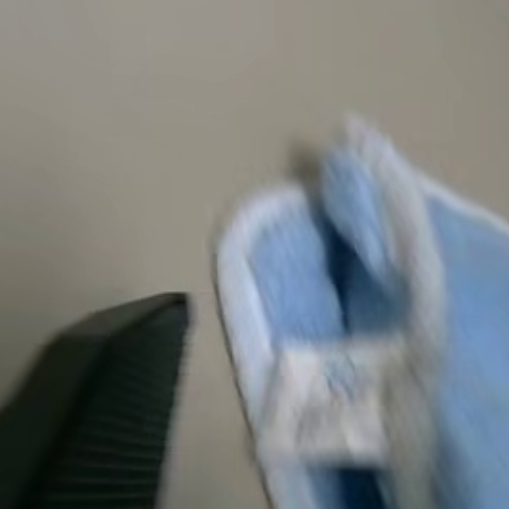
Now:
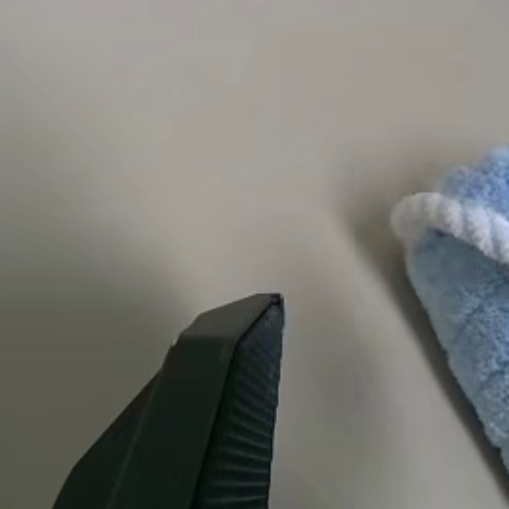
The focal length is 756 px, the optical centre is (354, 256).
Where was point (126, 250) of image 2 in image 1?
[257, 40]
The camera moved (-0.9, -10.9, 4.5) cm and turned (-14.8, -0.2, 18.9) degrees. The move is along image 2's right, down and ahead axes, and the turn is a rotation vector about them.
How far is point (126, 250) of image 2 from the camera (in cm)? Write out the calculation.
In image 1: (257, 40)
Lens distortion: small
Without the rotation = (257, 40) rotated by (14.8, 0.2, -18.9) degrees = (143, -139)
Disparity in y = -139 - 250 = -389 px
Pixels from centre = -139 - 256 = -395 px
Depth = (focal length * move down - pixels from centre * move ahead) / disparity = (756 * (-10.9) - (-395) * 4.5) / (-389) = (-8240.4 - (-1777.5)) / (-389) = -6462.9 / (-389) = 16.6 cm
